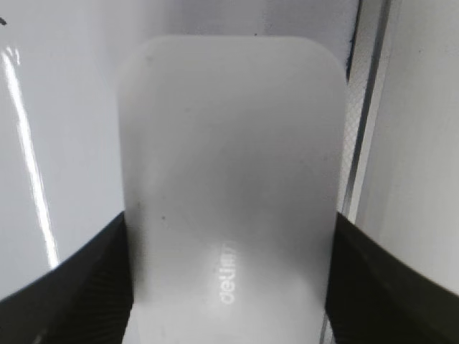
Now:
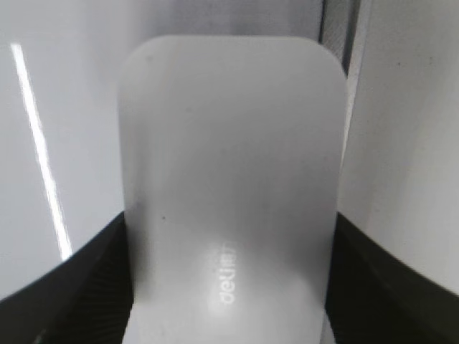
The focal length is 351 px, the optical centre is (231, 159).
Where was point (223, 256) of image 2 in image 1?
moved
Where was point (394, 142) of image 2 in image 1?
[413, 121]
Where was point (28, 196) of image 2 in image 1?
[78, 172]
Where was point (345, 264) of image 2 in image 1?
on the gripper
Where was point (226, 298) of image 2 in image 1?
moved
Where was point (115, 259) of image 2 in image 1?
on the gripper
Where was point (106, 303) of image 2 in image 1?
on the gripper
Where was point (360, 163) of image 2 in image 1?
[382, 141]
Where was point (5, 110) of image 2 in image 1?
[63, 90]
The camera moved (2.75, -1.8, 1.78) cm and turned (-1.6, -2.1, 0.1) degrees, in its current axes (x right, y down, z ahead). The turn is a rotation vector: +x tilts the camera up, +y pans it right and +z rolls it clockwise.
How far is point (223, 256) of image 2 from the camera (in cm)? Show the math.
In image 1: it moved, so can't triangulate
Estimated depth: about 10.2 cm
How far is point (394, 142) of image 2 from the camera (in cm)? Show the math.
In image 1: (413, 121)
Lens distortion: small
With the camera's turn undone = (413, 121) rotated by (1.6, 2.1, -0.1) degrees = (430, 110)
Shift in x = 430 - 394 = 36 px
Pixels from centre = 430 - 231 = 199 px
Depth = (focal length * move right - pixels from centre * move ahead) / shift = (351 * 2.75 - 199 * 1.78) / 36 = (965.25 - 354.22) / 36 = 611.03 / 36 = 17.0 cm
